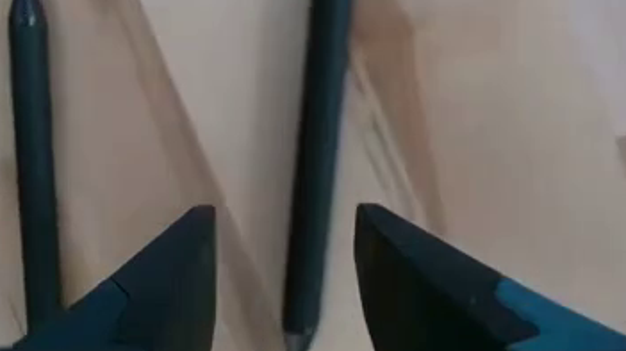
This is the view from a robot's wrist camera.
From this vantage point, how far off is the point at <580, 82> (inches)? 5.0 inches.
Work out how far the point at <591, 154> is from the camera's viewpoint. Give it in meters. 0.130 meters.
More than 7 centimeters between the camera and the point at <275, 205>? Yes.
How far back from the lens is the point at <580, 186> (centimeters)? 13.2 centimeters.
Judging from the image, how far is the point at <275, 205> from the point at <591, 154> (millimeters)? 69 millimeters.
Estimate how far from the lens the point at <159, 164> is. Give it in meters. 0.140 meters.
